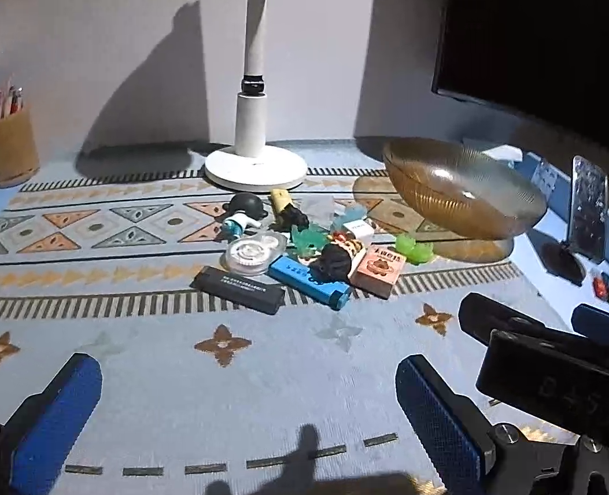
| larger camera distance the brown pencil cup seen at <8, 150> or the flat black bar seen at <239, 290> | the brown pencil cup |
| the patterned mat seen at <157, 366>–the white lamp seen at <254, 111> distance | 15.6 inches |
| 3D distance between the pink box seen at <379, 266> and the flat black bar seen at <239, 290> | 5.5 inches |
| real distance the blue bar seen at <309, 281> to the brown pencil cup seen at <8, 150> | 20.2 inches |
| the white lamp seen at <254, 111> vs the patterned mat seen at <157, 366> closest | the patterned mat |
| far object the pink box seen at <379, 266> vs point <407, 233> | point <407, 233> |
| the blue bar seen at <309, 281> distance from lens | 12.9 inches |
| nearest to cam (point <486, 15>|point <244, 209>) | point <244, 209> |
